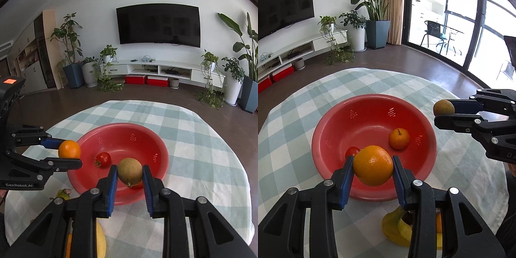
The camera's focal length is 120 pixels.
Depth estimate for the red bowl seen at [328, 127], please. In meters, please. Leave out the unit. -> 0.198
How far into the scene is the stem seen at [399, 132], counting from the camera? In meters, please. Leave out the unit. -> 0.222
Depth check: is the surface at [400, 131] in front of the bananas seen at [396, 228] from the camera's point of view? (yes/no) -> No
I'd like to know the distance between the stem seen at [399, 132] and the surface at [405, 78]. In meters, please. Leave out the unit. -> 0.252
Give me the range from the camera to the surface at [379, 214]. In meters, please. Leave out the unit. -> 0.162
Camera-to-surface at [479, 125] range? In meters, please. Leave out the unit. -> 0.092
